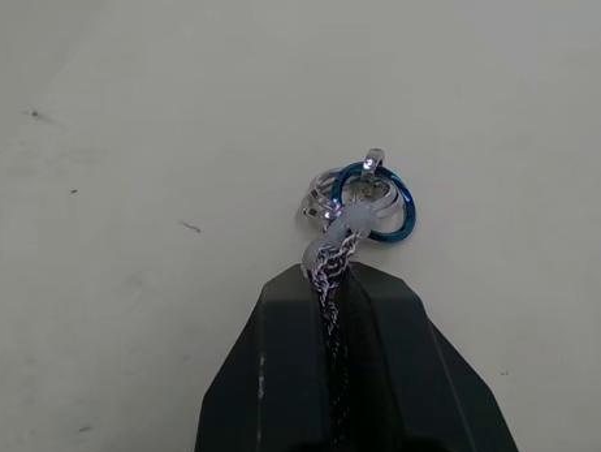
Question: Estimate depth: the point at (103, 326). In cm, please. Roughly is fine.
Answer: approximately 9 centimeters

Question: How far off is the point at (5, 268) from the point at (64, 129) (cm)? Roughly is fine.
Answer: approximately 4 centimeters

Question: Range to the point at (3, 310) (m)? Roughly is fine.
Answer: approximately 0.09 meters

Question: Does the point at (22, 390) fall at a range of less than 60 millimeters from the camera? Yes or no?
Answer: no

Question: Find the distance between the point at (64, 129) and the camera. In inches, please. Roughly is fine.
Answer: approximately 5 inches

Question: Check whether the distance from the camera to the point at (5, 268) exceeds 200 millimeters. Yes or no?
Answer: no

